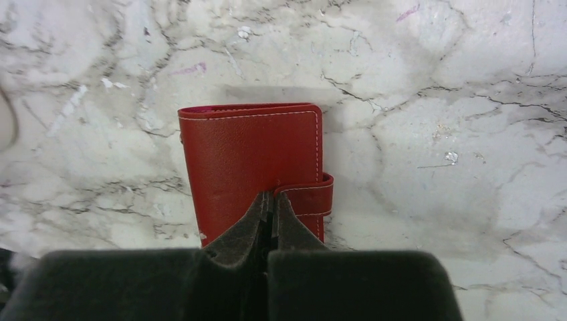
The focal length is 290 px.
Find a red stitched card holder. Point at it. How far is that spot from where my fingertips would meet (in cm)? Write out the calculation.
Where the fingertips would meet: pixel (275, 199), depth ≈ 14.9 cm
Red stitched card holder: pixel (253, 144), depth ≈ 14.7 cm
Forward = object depth − fingertip depth = 14.7 − 14.9 = -0.2 cm
Right of the fingertips ≈ -1.1 cm
Down from the fingertips ≈ -2.8 cm
Total distance = √(forward² + right² + down²) = √((-0.2)² + (-1.1)² + (-2.8)²) = 3.0 cm
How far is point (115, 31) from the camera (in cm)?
17.3
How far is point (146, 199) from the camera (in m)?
0.214
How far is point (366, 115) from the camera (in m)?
0.157
